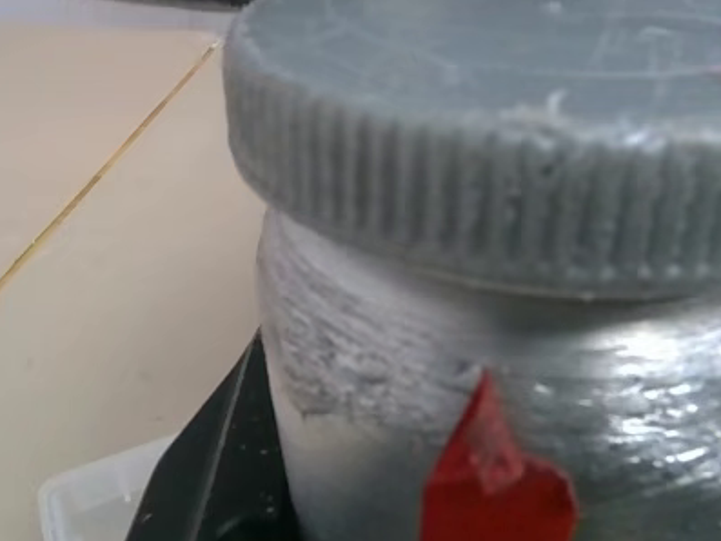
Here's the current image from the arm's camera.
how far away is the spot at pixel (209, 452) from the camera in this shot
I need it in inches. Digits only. 3
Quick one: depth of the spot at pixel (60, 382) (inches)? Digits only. 11
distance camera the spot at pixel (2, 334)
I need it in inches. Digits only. 12
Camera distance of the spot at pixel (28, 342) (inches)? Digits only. 12
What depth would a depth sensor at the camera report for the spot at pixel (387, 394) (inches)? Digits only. 2
